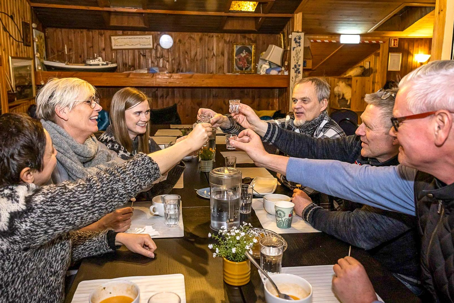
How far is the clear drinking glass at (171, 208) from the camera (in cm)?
156.7
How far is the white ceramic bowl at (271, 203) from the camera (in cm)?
173.8
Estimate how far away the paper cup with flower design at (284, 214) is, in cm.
154.3
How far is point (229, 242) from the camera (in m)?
1.10
